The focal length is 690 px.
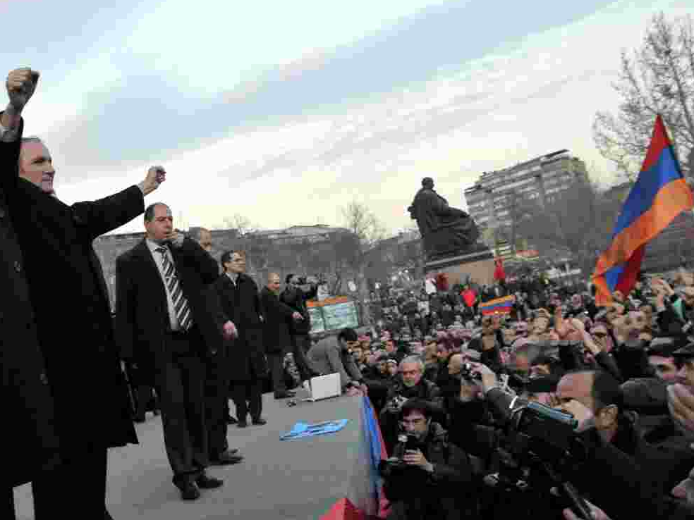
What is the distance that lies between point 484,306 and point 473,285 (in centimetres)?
1423

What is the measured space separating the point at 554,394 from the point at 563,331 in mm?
2906

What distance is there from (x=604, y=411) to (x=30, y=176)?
10.8 feet

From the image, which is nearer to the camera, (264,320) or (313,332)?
(264,320)

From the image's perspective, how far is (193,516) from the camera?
11.5 feet

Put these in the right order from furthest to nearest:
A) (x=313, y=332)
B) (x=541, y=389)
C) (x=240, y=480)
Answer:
1. (x=313, y=332)
2. (x=541, y=389)
3. (x=240, y=480)

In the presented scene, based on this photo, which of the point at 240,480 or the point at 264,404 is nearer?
the point at 240,480

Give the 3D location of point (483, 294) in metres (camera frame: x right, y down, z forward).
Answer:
(5.08, 1.27, 25.70)

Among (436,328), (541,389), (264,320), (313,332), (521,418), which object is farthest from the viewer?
(313,332)

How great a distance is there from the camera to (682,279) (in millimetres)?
10296

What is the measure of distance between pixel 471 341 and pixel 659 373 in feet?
17.8

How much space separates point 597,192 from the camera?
7495 cm

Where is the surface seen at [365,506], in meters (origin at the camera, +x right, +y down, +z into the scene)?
(0.11, 1.43, 4.00)

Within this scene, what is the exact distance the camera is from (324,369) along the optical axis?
960 centimetres

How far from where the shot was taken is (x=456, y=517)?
4551mm

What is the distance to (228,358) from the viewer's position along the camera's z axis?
6.88 meters

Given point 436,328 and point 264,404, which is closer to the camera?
point 264,404

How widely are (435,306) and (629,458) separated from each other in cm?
2662

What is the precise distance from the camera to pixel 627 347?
6.51 metres

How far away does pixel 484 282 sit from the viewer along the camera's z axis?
34.1 meters

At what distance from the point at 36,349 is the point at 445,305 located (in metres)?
28.4

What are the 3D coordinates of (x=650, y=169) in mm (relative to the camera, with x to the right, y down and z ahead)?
(4536, -1353, 10323)

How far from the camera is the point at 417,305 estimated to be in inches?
1348
